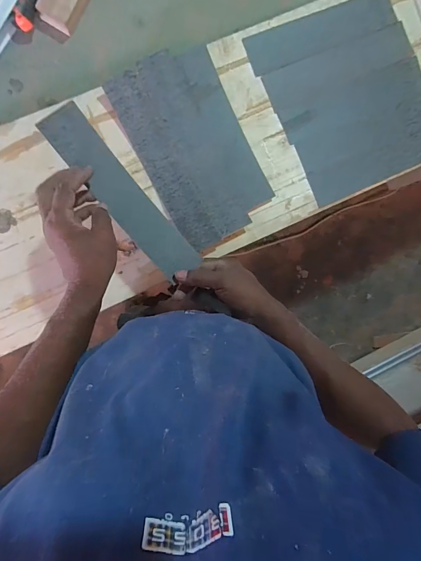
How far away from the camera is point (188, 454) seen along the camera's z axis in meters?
0.23

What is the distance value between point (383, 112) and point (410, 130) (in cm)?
5.9

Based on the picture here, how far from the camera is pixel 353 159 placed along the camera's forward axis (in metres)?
0.59

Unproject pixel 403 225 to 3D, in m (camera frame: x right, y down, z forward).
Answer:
(0.851, -0.233, 1.495)

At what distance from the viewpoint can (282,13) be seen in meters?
0.58

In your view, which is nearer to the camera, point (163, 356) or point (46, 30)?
point (163, 356)

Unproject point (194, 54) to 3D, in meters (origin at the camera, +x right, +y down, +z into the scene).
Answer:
(-0.024, -0.345, 0.540)

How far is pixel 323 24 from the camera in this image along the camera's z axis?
57.4 centimetres

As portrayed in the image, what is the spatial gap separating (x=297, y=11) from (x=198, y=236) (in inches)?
16.19

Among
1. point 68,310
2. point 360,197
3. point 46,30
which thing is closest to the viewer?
point 68,310

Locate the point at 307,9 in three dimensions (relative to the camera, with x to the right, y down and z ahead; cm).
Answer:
(16.0, -44.3, 57.7)

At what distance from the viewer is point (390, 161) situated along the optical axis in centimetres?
59.2

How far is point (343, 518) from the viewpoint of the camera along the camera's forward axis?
18.7 centimetres

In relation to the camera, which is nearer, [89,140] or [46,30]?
[89,140]

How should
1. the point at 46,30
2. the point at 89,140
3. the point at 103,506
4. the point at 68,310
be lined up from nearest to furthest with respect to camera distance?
the point at 103,506 < the point at 68,310 < the point at 89,140 < the point at 46,30

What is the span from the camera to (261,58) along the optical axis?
0.56m

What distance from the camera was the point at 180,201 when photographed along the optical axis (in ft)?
1.79

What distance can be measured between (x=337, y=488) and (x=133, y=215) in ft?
1.25

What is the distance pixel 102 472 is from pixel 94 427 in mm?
49

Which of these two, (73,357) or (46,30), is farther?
(46,30)

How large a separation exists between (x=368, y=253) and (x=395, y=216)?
193mm

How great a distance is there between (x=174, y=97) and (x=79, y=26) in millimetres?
176

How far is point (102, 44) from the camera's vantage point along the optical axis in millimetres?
548
